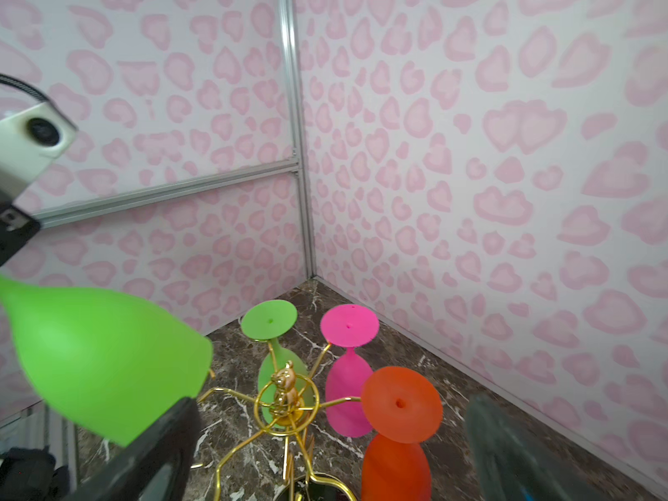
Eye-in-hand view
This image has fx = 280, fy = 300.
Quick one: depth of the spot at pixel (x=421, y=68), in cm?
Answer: 56.5
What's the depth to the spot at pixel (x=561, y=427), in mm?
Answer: 545
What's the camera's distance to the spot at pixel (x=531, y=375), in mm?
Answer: 579
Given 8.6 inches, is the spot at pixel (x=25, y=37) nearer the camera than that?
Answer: no
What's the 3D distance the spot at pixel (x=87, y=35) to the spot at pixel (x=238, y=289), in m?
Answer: 0.658
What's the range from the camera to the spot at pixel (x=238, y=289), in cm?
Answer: 91.8
